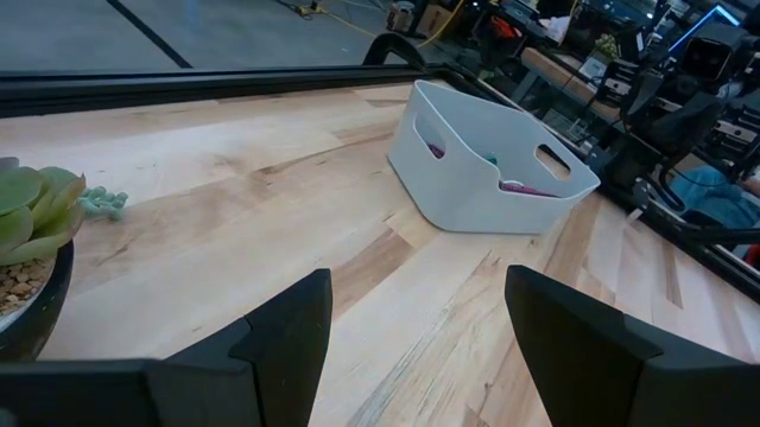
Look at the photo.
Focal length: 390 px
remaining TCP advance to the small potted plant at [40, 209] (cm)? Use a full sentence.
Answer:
The forward distance from the fingertips along the tool axis to the small potted plant at [40, 209] is 2.9 centimeters.
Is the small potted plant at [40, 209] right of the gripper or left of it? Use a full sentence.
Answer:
Relative to the end effector, the small potted plant at [40, 209] falls on the left.
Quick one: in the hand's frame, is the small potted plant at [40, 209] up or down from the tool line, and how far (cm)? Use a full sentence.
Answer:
In the gripper frame, the small potted plant at [40, 209]'s up/down displacement from the approach line is 1.2 centimeters up.
